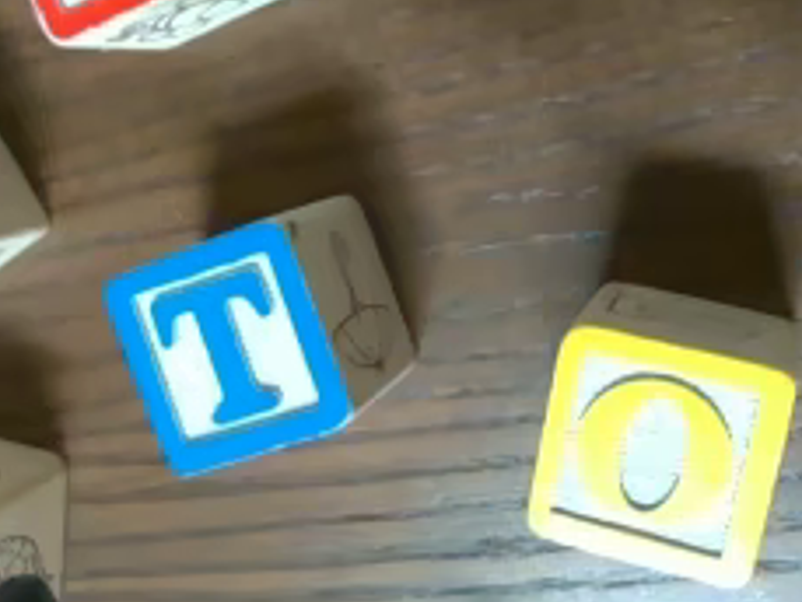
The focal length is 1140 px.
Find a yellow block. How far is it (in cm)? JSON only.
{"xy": [646, 386], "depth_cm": 14.2}
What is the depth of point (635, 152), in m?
0.168
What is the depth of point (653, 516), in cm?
14.5
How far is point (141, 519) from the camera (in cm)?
19.9
